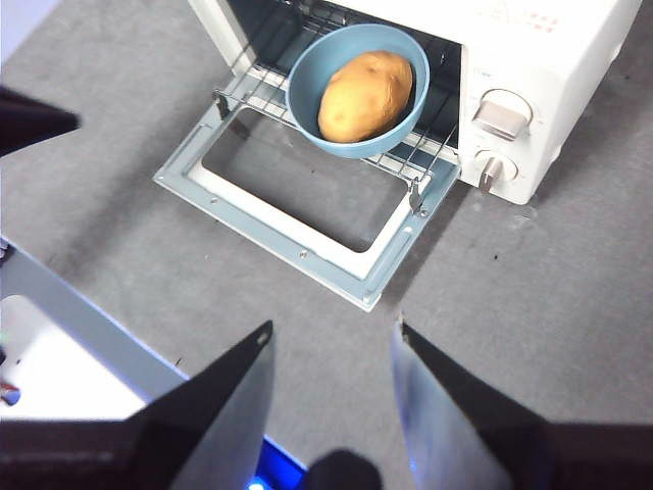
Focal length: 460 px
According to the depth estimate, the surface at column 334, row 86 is 38.8 centimetres from the camera.
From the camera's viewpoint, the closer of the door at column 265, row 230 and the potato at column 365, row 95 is the potato.
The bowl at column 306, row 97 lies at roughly 41.6 centimetres from the camera.
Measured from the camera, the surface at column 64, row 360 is 49.7 centimetres away.
